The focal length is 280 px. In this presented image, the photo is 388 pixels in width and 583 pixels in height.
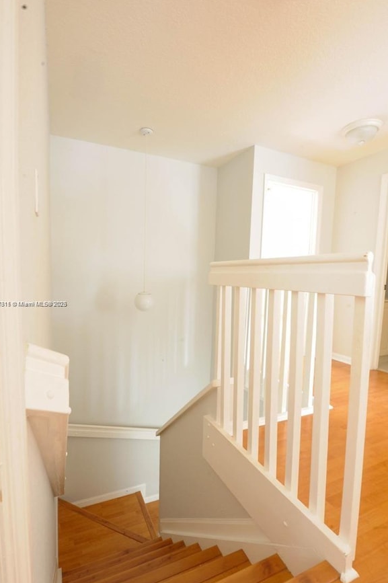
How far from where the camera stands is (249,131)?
2.47 meters

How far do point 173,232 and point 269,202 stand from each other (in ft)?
3.51

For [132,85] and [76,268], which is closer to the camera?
[132,85]

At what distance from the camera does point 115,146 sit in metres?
2.87

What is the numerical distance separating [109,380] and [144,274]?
121cm

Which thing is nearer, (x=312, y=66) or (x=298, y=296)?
(x=298, y=296)

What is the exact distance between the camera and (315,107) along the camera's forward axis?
82.7 inches

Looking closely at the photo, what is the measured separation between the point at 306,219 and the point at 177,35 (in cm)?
201

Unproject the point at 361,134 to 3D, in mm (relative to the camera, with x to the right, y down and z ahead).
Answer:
(1367, -1278, 2346)

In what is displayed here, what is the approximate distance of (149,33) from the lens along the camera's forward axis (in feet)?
5.02

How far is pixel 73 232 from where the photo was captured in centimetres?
278

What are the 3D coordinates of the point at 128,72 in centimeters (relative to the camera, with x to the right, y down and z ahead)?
(-40, -135, 180)

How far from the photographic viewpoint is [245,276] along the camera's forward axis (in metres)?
1.39

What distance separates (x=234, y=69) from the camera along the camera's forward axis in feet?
5.75

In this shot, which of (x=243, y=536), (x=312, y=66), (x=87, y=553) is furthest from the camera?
(x=87, y=553)

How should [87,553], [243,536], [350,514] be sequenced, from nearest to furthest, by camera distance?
[350,514] → [243,536] → [87,553]

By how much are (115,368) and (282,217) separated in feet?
8.03

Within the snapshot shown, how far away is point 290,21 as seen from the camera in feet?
4.71

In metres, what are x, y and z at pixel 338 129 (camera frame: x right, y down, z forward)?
(1.20, -1.34, 2.39)

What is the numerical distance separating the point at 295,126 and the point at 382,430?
94.5 inches

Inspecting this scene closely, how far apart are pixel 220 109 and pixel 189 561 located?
296 cm

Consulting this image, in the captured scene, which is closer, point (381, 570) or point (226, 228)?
point (381, 570)

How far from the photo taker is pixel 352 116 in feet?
7.22
